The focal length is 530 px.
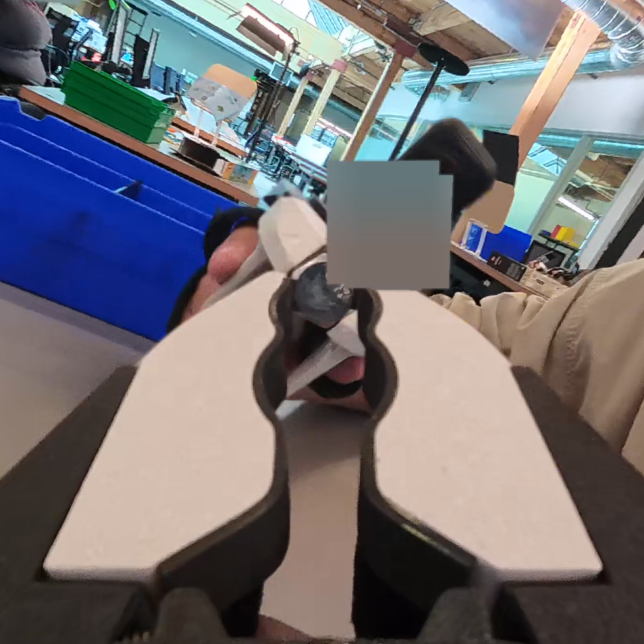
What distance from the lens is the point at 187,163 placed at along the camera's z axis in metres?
1.645

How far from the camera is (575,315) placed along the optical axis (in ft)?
1.427

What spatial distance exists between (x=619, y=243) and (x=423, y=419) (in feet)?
3.225

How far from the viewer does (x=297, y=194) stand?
9.07 inches

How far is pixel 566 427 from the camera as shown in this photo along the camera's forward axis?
8.2 centimetres

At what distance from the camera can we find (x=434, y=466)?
2.98 inches

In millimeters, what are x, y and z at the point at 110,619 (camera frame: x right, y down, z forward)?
(-23, 32, 59)

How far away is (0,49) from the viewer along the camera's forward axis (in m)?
1.875

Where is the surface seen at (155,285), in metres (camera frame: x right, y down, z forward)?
(-0.128, -0.028, 0.410)

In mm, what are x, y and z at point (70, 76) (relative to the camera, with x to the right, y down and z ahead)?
(-749, -729, 1583)

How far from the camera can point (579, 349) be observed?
0.426 m

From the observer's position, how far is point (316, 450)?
39.6cm

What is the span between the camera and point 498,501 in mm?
70
